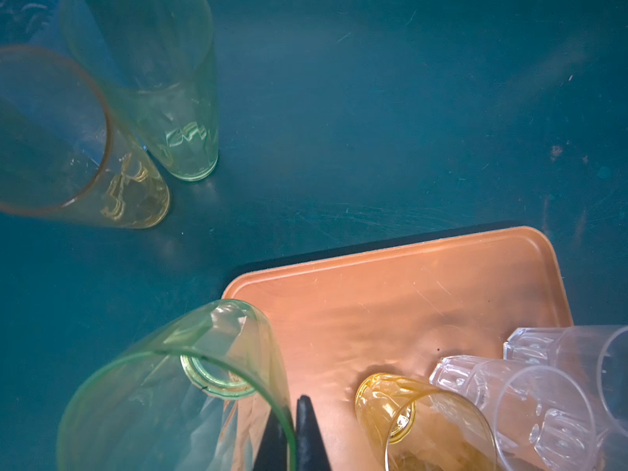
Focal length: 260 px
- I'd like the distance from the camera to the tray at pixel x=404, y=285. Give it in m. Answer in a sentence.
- I'd estimate 0.301 metres.
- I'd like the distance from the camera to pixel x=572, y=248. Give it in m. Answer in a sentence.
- I'd estimate 0.357 metres.
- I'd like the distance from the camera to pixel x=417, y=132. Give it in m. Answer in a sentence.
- I'd estimate 0.344 metres.
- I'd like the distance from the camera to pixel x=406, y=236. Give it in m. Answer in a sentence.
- I'd estimate 0.315 metres.
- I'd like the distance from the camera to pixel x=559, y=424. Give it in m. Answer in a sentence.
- I'd estimate 0.231 metres.
